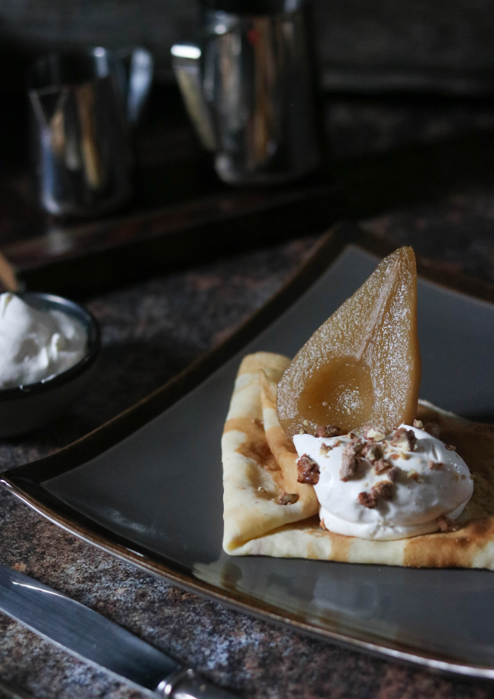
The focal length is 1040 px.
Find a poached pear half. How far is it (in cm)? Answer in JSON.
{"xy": [360, 358], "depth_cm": 40.0}
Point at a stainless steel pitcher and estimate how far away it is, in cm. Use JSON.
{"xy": [86, 128], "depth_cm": 54.8}
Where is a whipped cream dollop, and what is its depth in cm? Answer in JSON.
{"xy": [385, 482], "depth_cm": 36.3}
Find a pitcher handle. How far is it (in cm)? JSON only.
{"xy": [194, 90], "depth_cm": 58.1}
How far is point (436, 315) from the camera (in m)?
0.481
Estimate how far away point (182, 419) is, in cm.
42.9
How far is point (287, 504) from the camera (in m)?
0.376
